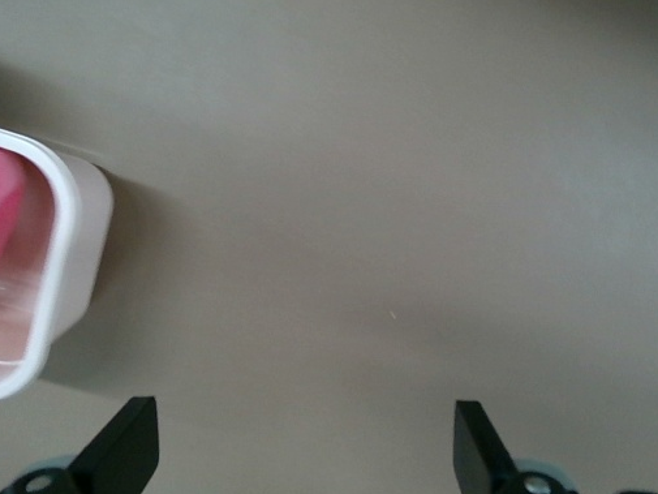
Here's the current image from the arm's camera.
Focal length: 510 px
Query: Between the spot at pixel 64,312 and the spot at pixel 299,370, how far is it?
A) 254mm
B) 172mm
C) 374mm
D) 117mm
Result: A) 254mm
Query: Between the spot at pixel 493,430 and the spot at pixel 229,1, how far is it?
A) 109mm
B) 307mm
C) 183mm
D) 516mm
Result: D) 516mm
Query: Between the spot at pixel 289,71 and the spot at pixel 648,202, how far is it?
A) 426mm
B) 203mm
Result: A) 426mm
Query: the depth at the spot at pixel 229,1?
A) 295mm
B) 524mm
C) 166mm
D) 93mm
Result: B) 524mm
Query: Please report the distance between the lens and the spot at pixel 289,71.
A) 535mm
B) 272mm
Result: A) 535mm
Query: If I'm looking through this camera, how far away is the spot at pixel 493,430?
A) 233mm
B) 138mm
C) 663mm
D) 393mm
Result: B) 138mm
